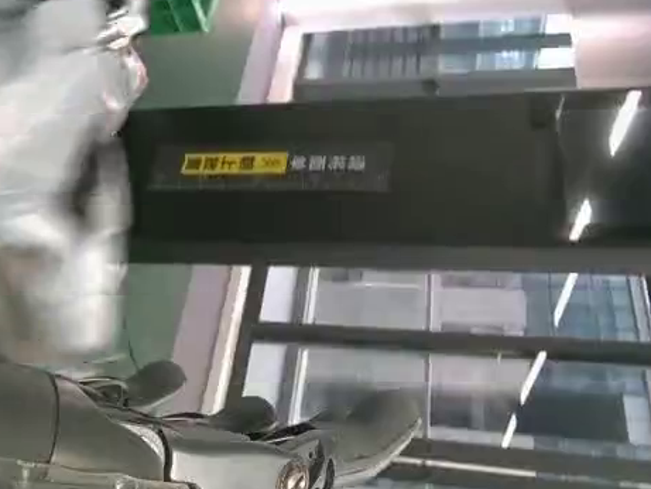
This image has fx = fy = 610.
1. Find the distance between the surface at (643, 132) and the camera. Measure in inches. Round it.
17 in.
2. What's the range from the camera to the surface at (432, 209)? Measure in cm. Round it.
42 cm.
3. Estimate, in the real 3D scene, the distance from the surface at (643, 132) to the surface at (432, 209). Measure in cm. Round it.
15 cm.
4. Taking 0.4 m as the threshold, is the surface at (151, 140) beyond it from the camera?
Yes.
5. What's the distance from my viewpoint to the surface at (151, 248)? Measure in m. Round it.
0.45 m.
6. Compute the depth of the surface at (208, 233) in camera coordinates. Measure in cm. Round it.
44 cm.
